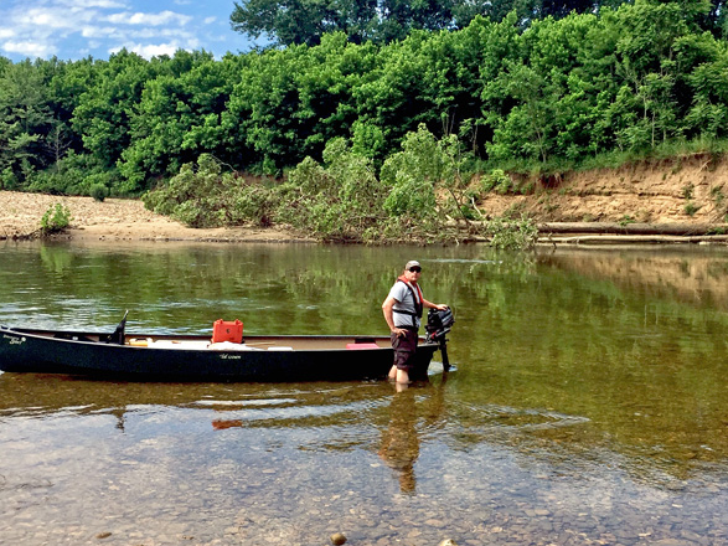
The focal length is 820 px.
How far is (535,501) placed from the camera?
294 inches

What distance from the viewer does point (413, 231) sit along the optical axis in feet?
138

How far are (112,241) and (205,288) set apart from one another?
25357mm

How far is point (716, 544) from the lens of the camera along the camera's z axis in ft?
21.2

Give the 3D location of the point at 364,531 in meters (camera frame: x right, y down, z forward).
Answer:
(0.01, 2.17, 6.96)

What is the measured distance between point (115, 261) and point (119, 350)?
22765mm

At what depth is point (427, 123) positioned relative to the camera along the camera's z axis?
188 ft

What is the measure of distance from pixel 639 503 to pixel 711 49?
44.0 metres

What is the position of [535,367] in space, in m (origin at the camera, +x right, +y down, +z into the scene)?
(2.83, 1.57, 13.34)

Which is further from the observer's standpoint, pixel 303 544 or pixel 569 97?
pixel 569 97

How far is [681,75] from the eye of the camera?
1771 inches

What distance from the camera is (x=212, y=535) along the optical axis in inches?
275

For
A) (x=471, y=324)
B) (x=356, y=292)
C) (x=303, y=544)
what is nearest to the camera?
(x=303, y=544)

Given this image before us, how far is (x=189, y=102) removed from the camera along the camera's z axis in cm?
6810

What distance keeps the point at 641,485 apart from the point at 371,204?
35.0 m

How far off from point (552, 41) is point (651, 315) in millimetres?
38177

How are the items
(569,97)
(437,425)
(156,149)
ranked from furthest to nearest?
(156,149) → (569,97) → (437,425)

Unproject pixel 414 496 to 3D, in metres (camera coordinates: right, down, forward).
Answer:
(0.49, 2.10, 7.73)

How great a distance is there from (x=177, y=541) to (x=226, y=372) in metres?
5.53

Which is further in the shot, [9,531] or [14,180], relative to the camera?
[14,180]

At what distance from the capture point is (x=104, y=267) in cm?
3079

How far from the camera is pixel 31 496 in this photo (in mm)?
7981

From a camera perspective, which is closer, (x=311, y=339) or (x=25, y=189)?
(x=311, y=339)
